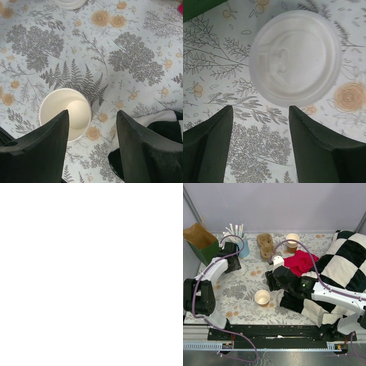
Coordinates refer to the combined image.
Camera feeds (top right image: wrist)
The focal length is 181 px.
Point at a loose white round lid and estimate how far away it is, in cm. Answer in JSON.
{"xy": [295, 58], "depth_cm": 18.4}
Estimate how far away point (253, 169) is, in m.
0.263
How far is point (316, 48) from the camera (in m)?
0.181
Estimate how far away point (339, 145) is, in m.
0.064
